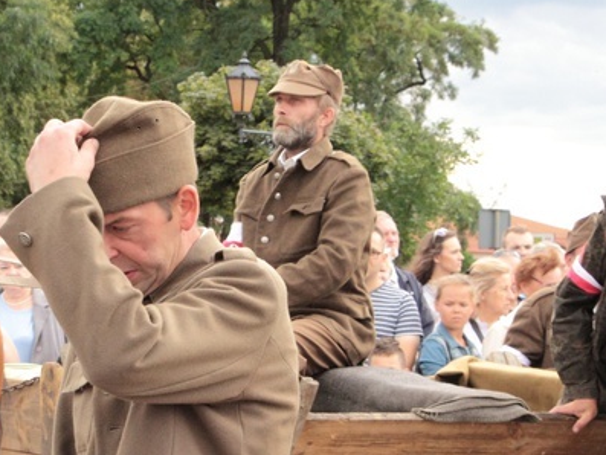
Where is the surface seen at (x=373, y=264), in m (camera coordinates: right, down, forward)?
(0.38, 0.20, 7.04)

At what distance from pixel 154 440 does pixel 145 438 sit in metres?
0.02

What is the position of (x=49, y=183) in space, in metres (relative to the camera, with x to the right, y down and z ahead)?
(-0.38, -0.07, 1.91)

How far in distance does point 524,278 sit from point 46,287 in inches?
217

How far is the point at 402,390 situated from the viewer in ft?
13.3

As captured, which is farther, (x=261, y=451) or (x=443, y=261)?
(x=443, y=261)

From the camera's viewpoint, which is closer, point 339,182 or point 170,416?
point 170,416

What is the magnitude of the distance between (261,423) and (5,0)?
26688 mm

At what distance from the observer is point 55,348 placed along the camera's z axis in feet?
21.3

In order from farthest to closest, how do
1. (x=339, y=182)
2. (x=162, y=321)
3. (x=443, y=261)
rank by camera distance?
(x=443, y=261)
(x=339, y=182)
(x=162, y=321)

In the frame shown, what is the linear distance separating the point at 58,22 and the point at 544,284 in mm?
23445

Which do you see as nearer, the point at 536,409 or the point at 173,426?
the point at 173,426

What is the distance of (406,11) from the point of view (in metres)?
34.0

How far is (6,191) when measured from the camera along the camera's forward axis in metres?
27.3

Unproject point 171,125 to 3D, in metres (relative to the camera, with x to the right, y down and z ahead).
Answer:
(-0.21, -0.16, 2.05)

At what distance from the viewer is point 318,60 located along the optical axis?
2982 cm

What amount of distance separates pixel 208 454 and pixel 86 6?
32.3 meters

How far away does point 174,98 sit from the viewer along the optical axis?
31.6 meters

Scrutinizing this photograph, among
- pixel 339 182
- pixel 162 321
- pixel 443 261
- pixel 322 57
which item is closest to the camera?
pixel 162 321

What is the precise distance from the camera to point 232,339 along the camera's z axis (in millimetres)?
1946

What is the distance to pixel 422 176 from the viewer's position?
102ft

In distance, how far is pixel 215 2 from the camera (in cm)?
3310

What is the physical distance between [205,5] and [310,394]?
30202 millimetres
